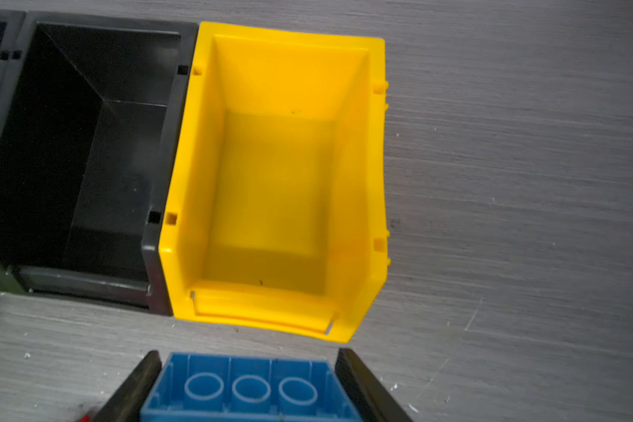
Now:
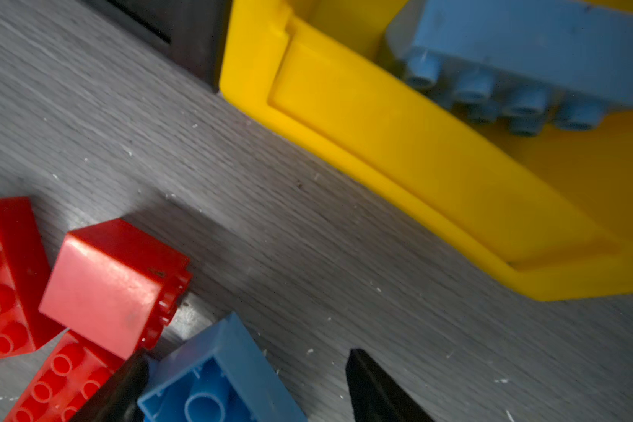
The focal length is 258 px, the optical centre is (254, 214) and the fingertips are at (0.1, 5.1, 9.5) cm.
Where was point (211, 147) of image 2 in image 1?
[184, 333]
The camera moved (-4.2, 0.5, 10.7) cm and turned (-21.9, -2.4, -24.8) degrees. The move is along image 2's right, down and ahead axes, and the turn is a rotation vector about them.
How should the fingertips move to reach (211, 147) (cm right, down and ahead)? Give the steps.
Match in image 1: (184, 333)
Lens distortion: small, but non-square pixels can throw off triangulation
Depth ≈ 11.2 cm
Right of the camera ≈ -1.9 cm
Down from the camera ≈ -2.7 cm
From the fingertips = (right, down, depth) - fingertips = (-1.9, -2.7, 11.2) - (0.1, 5.1, 9.5) = (-2.0, -7.8, 1.7) cm
Between the fingers? no
